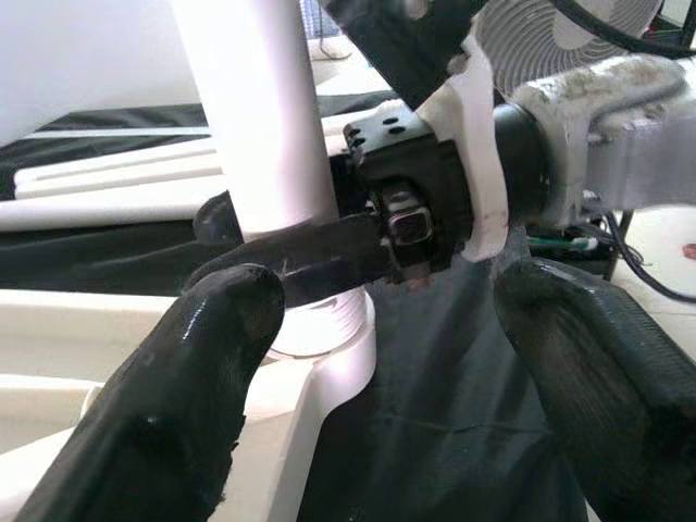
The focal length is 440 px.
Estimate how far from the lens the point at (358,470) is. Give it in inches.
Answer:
7.2
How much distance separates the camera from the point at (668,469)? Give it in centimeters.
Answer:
5.7
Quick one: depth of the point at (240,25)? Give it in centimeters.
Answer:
13.1
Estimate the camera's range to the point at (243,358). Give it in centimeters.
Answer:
7.9
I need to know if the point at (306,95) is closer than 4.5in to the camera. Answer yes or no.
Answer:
no
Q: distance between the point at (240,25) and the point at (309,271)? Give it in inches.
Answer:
3.1
